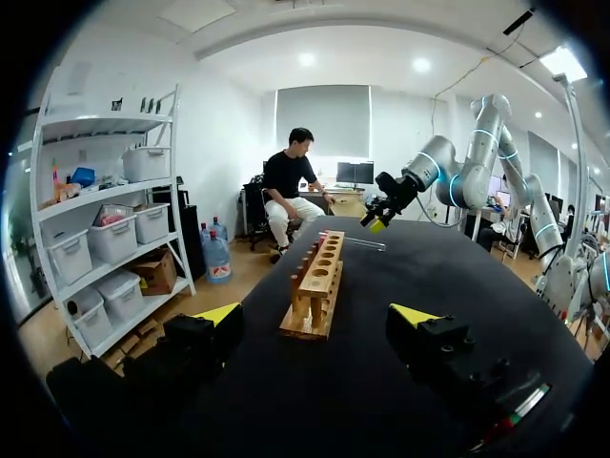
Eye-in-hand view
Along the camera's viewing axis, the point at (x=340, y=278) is 42.2 cm out.
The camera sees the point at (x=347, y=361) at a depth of 21.0 cm.
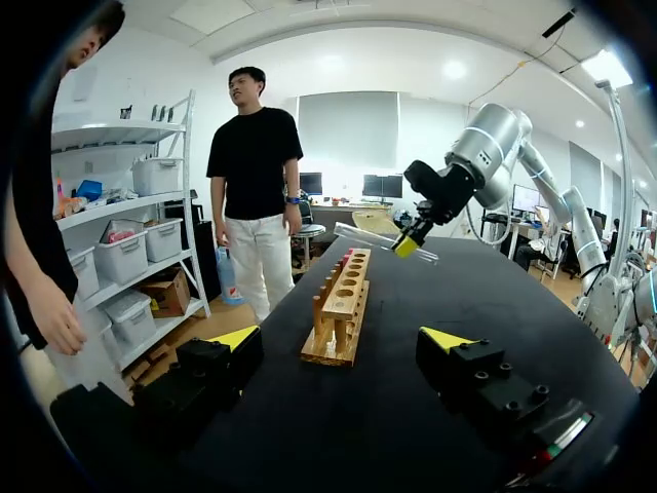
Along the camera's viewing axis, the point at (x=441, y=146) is 238.3 cm out.
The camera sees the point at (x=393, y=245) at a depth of 38.0 cm.
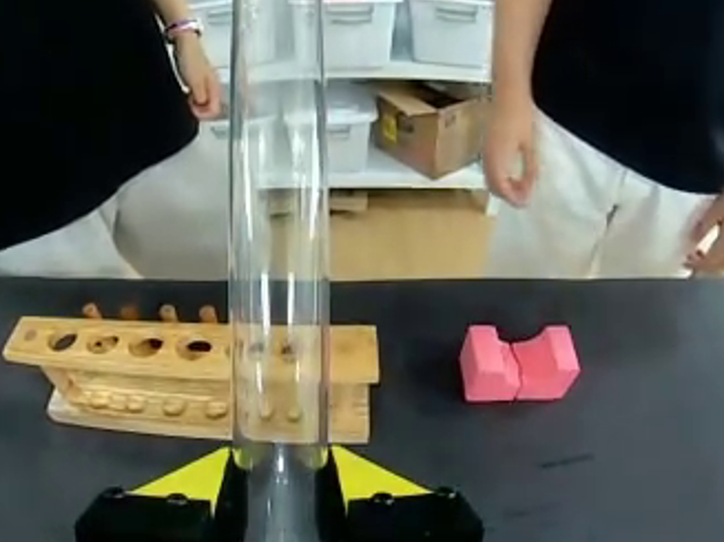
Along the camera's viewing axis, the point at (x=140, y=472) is 27.1 cm out.
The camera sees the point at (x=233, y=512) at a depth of 8.7 cm.
